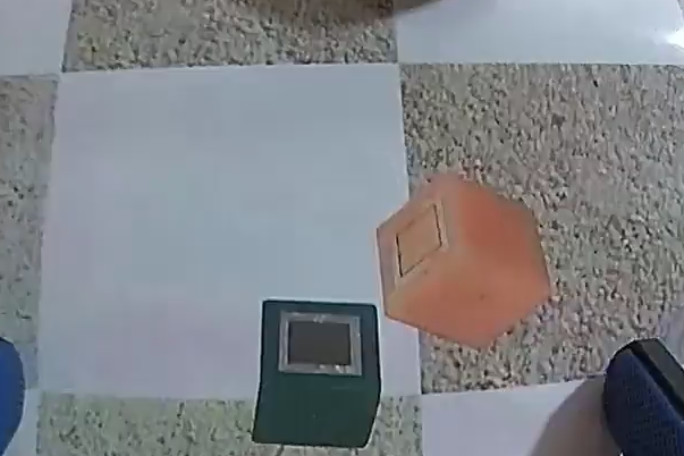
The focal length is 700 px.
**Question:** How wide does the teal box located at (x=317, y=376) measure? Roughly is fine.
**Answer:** about 20 mm

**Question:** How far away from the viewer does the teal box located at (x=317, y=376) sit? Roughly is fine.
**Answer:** about 111 mm

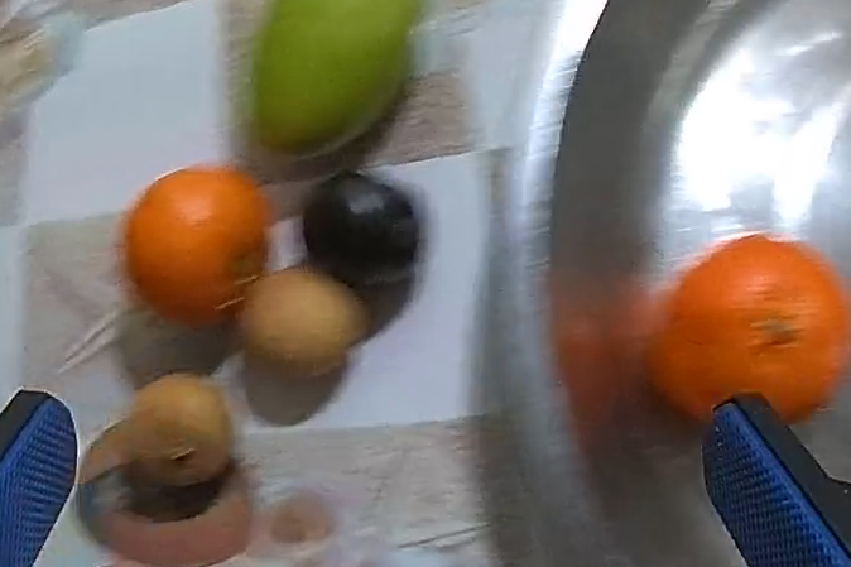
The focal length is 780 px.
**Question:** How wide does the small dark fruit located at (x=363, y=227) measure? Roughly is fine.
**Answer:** about 27 mm

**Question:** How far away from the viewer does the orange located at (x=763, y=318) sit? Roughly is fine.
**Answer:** about 127 mm

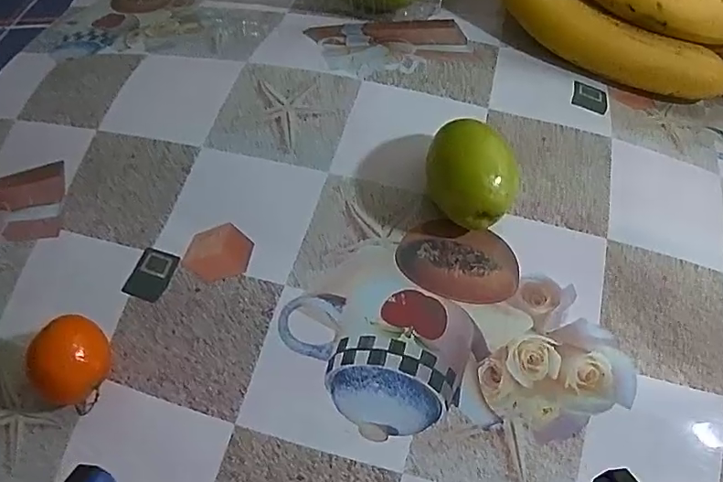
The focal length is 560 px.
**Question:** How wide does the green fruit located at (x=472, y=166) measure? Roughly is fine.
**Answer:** about 43 mm

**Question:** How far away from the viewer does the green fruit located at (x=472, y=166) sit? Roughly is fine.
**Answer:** about 219 mm

